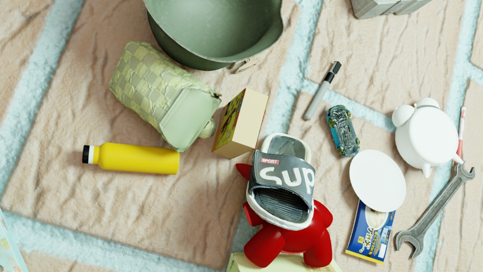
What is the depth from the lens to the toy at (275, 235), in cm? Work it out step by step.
Edge pixels: (251, 166), (251, 262)
Actual size across the view ≈ 16.5 cm
Size in the image = 262 - 166 = 96 px
Focal length ≈ 450 px
Distance from the camera = focal length · actual size / size in the image = 450 · 16.5 / 96 = 77.3 cm
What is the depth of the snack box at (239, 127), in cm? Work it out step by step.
Edge pixels: (249, 89), (229, 158)
Actual size across the view ≈ 12.1 cm
Size in the image = √((249 - 229)² + (158 - 89)²) = 72 px
Distance from the camera = focal length · actual size / size in the image = 450 · 12.1 / 72 = 75.6 cm
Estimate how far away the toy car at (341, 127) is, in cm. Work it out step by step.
Edge pixels: (335, 105), (351, 156)
Actual size across the view ≈ 10.6 cm
Size in the image = √((351 - 335)² + (156 - 105)²) = 53 px
Distance from the camera = focal length · actual size / size in the image = 450 · 10.6 / 53 = 90.0 cm
